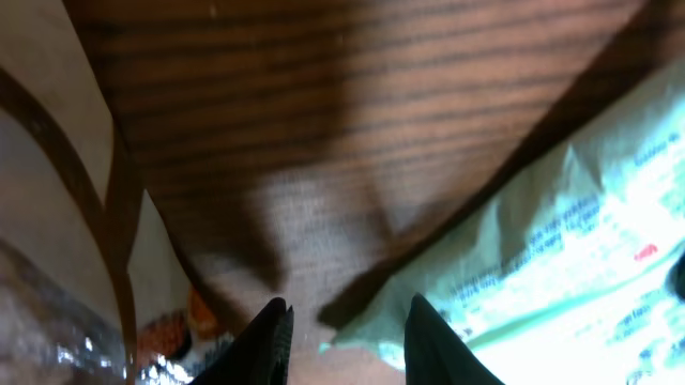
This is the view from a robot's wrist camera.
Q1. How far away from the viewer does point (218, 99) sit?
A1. 7.0 centimeters

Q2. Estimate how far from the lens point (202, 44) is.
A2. 6.4 centimeters

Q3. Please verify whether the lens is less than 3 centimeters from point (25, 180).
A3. no

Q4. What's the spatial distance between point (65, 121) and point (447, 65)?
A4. 7.5 centimeters

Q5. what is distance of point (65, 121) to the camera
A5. 6.2 centimeters

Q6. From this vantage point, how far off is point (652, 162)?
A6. 7.3 centimeters

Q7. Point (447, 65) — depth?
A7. 7.4 centimeters

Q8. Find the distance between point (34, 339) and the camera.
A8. 6.6 centimeters

